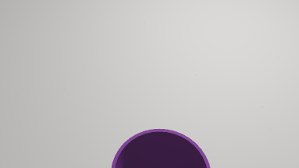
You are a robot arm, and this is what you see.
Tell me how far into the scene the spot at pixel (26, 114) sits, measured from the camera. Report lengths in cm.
~38.7 cm
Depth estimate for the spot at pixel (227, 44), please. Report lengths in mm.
~492 mm
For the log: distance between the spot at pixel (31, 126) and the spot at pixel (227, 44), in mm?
~333 mm
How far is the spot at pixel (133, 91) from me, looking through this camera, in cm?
~42.0 cm
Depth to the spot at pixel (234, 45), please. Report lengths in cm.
~49.1 cm
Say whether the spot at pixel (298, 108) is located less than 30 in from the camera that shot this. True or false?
True
